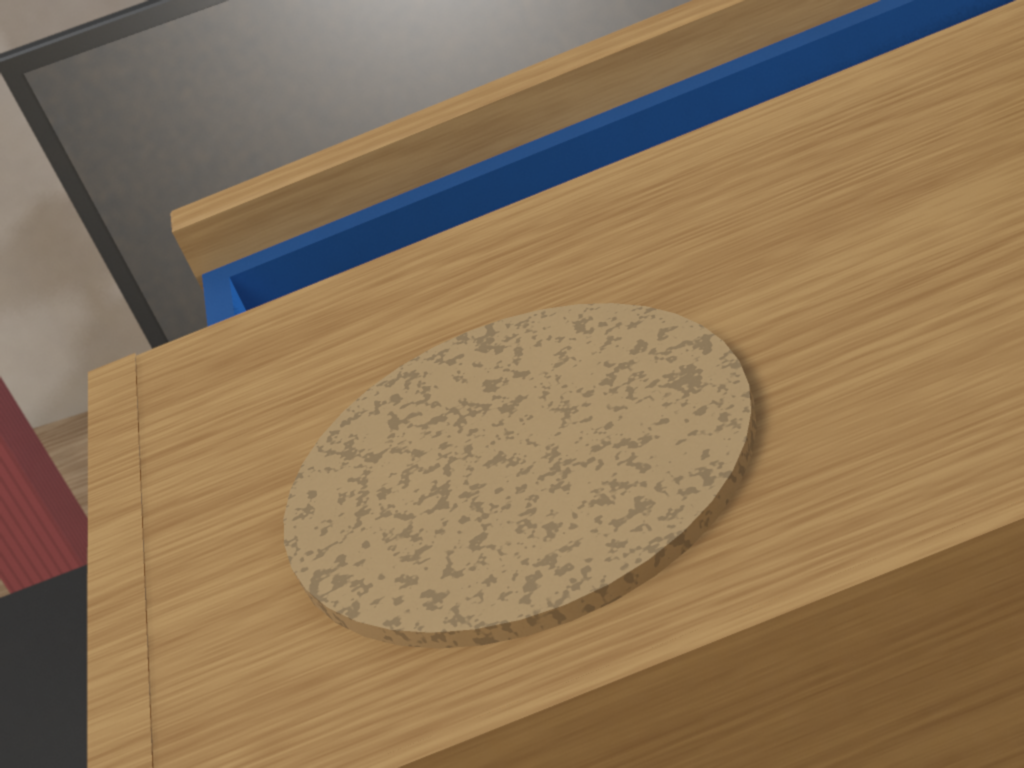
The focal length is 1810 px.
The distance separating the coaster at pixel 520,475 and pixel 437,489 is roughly 17 millimeters.
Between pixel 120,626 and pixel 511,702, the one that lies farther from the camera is pixel 120,626.
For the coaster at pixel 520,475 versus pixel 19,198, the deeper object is pixel 19,198.
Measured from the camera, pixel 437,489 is 346 millimeters away.
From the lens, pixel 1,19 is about 2694 millimeters away.
